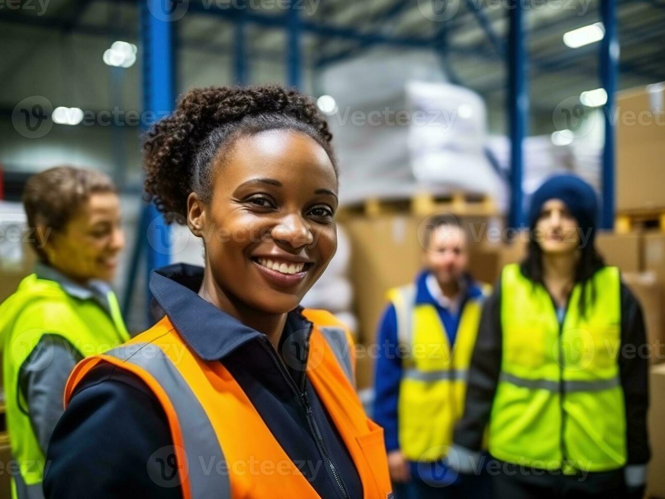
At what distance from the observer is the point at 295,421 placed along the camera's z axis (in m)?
1.07

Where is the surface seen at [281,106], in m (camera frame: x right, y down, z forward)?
(-0.13, -0.36, 1.27)

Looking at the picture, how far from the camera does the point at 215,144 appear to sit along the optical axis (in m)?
1.17

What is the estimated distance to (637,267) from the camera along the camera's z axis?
8.12ft

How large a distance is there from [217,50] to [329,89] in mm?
7018

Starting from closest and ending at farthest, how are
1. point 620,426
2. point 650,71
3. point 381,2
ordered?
point 620,426, point 650,71, point 381,2

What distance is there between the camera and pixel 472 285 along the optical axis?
119 inches

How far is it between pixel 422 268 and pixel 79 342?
268cm

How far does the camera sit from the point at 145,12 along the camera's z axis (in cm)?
250

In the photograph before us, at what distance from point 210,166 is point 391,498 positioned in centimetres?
91

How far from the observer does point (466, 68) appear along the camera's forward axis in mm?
11277

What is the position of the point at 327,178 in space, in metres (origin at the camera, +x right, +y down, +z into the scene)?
(-0.01, -0.16, 1.15)

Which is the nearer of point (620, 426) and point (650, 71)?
point (620, 426)

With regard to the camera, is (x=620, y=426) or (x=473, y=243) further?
(x=473, y=243)

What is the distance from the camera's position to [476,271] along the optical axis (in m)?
3.88

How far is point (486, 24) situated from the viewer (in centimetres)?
610

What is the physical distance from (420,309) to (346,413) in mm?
1746

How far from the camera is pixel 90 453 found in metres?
0.82

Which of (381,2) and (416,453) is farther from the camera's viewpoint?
(381,2)

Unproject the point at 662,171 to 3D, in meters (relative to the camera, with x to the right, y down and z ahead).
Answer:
(1.47, -0.35, 2.21)

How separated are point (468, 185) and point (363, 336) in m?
1.62

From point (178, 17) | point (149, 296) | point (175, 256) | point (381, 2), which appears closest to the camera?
point (149, 296)

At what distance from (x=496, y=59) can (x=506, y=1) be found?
5418mm
